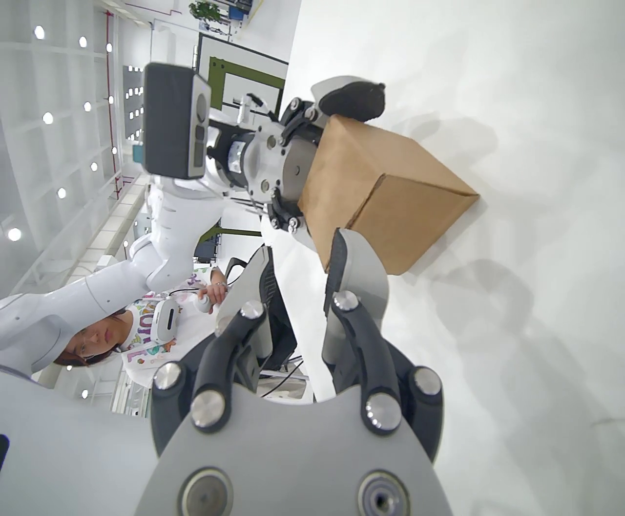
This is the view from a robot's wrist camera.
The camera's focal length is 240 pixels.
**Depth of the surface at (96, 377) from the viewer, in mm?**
4220 mm from the camera.

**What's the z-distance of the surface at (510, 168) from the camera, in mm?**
The depth is 126 mm.

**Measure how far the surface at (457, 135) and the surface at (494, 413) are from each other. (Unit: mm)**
Close to 181 mm.

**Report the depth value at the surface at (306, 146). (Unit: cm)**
Approximately 20.1 cm.

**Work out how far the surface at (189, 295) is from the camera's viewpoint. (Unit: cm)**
91.8 cm, roughly.

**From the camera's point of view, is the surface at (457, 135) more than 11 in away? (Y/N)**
N

